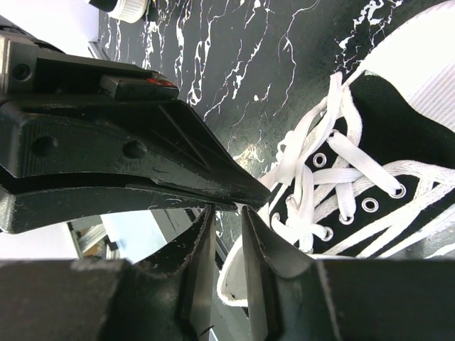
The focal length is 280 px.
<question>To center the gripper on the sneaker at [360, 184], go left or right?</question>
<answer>Right</answer>
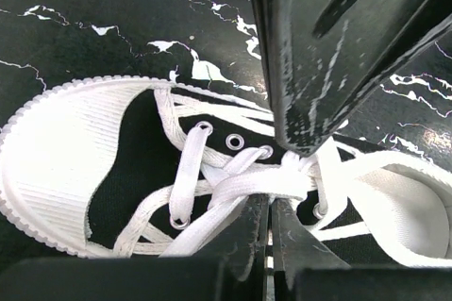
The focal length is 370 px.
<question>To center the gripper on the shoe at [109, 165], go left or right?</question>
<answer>Left</answer>
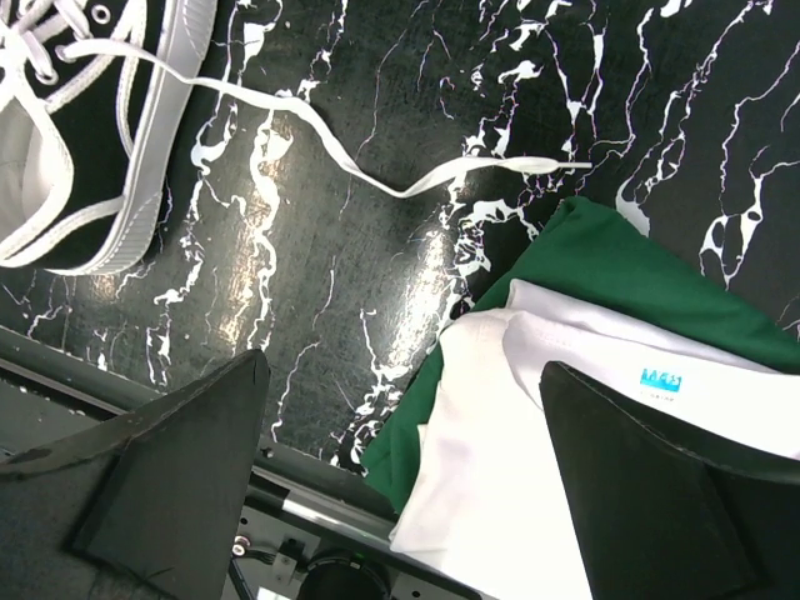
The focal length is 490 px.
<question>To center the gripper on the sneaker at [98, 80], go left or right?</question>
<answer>Left</answer>
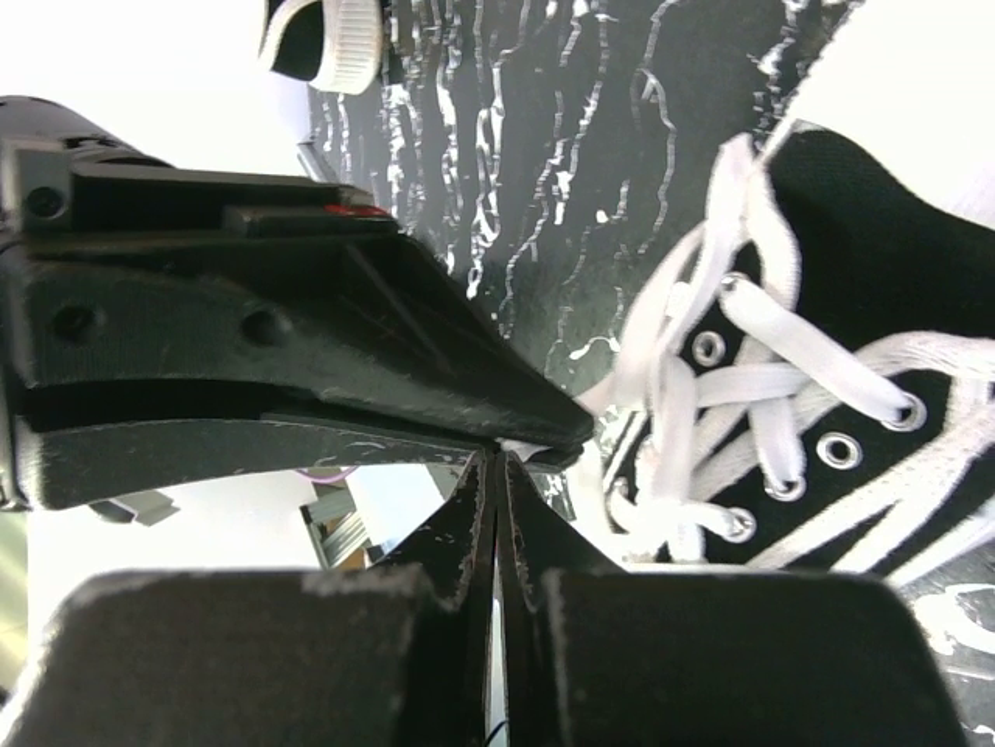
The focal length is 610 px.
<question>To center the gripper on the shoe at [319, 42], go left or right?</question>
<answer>Left</answer>
